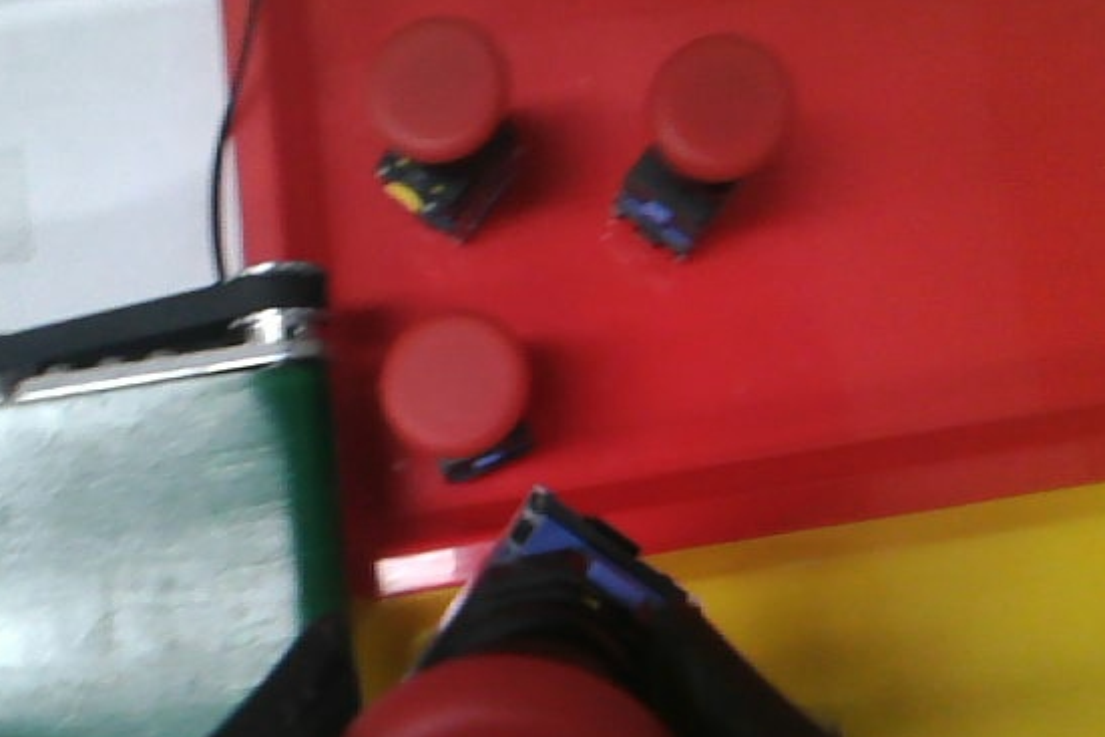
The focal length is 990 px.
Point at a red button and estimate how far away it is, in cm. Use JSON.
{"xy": [440, 79], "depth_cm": 26.4}
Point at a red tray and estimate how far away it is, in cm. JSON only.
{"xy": [899, 330], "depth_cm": 32.7}
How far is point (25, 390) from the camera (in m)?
0.266
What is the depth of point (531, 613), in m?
0.105
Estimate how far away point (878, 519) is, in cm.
29.3
